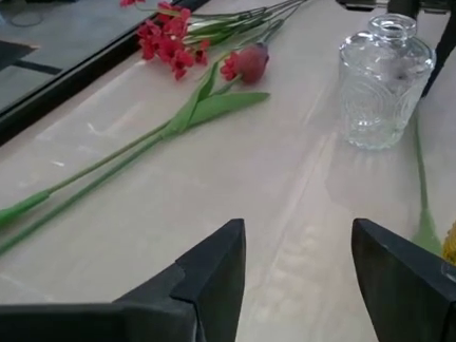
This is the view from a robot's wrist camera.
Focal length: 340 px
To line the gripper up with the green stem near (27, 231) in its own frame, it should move 19.0 cm to the left and 7.1 cm down.
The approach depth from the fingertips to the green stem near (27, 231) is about 12.8 cm.
